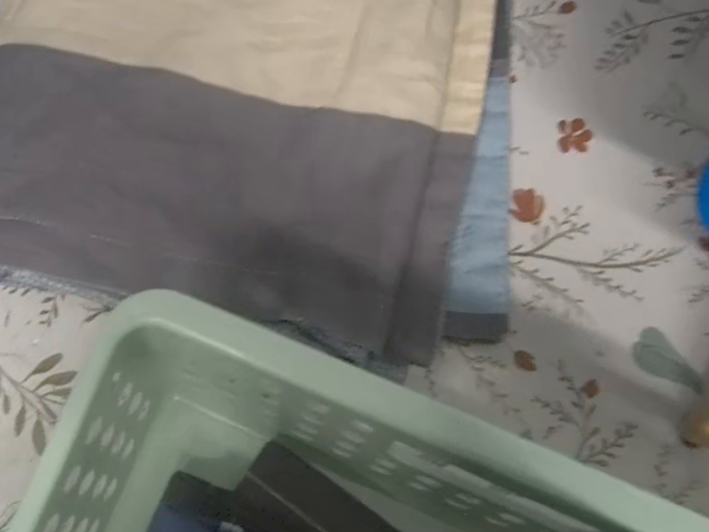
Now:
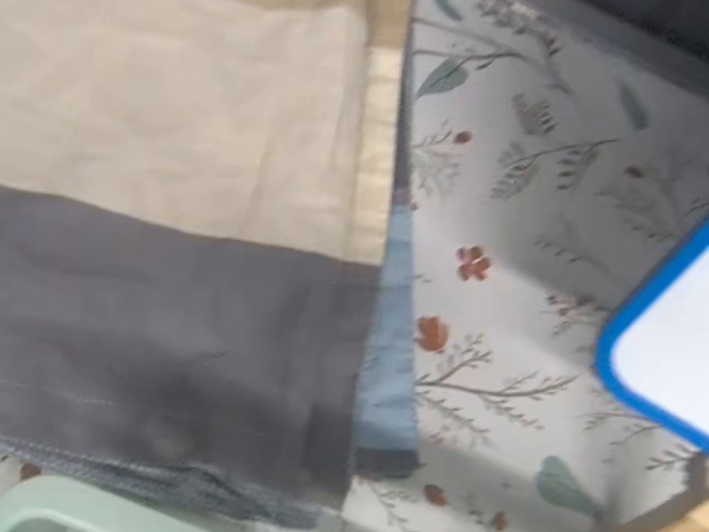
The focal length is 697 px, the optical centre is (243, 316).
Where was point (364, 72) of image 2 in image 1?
out of view
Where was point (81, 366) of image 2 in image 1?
[181, 228]
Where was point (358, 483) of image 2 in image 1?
[446, 345]
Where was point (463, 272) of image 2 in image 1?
[563, 144]
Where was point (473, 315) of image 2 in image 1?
[572, 187]
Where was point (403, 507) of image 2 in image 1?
[492, 371]
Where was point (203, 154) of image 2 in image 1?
[298, 27]
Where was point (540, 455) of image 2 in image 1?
[638, 326]
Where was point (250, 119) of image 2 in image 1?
out of view
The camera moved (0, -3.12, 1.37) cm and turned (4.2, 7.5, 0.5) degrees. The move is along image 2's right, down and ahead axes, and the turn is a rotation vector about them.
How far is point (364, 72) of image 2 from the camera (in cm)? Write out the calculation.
Match in image 1: out of view, so can't triangulate
Depth ~ 32.7 cm
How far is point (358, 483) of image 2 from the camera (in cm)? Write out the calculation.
Match in image 1: (446, 345)
Lens distortion: small, but non-square pixels can throw off triangulation
Depth ~ 28.7 cm
